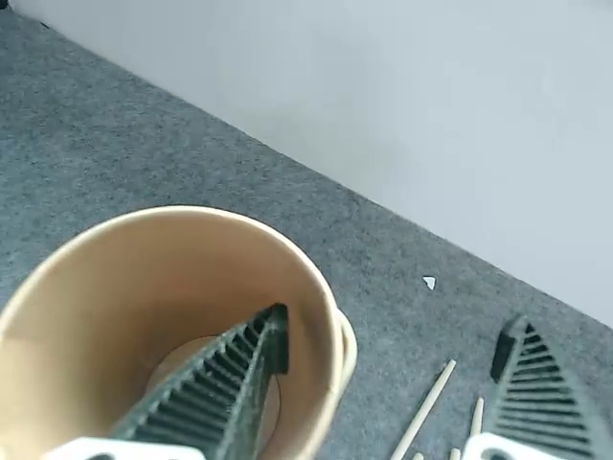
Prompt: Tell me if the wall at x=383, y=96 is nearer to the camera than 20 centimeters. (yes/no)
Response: No.

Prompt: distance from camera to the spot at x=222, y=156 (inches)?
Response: Looks like 10.8 inches.

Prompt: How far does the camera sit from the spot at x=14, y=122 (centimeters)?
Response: The depth is 26.0 centimeters.

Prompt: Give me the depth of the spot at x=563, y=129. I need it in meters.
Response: 0.268 meters or so.

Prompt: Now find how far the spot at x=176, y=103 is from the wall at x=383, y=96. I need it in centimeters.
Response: About 14.6 centimeters, straight-line.

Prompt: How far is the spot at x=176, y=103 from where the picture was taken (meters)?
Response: Estimated at 0.286 meters.

